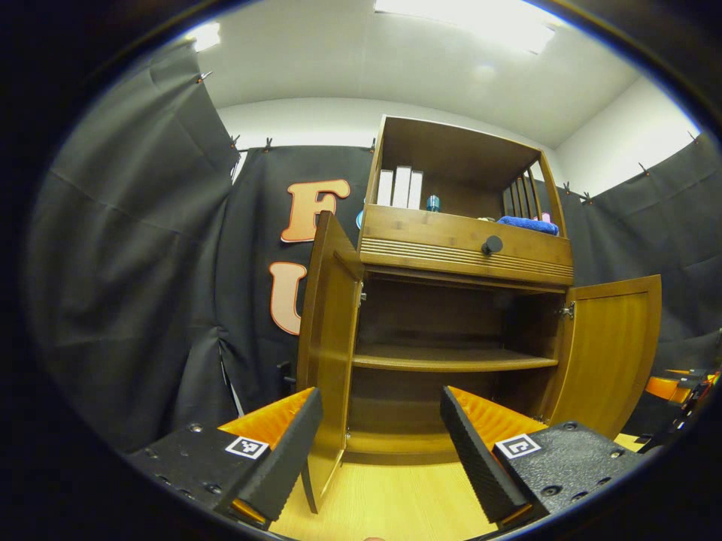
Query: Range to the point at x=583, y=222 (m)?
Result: 0.887 m
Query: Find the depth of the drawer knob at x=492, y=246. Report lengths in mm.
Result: 439 mm
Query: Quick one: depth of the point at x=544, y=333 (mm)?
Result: 511 mm
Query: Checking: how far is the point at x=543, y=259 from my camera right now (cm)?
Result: 45.8 cm
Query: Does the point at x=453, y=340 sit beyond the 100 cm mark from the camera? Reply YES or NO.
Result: NO
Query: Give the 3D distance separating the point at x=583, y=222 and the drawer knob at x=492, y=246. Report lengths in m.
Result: 1.099 m
